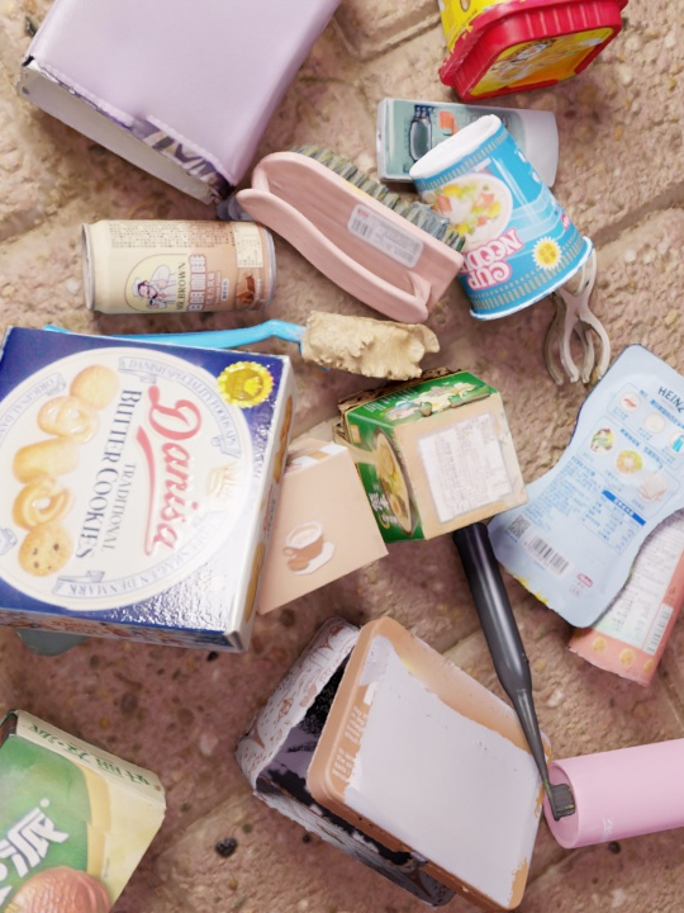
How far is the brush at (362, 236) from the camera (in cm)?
75.0
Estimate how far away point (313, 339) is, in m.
0.742
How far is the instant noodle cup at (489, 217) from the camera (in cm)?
79.2
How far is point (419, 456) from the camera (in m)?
0.742
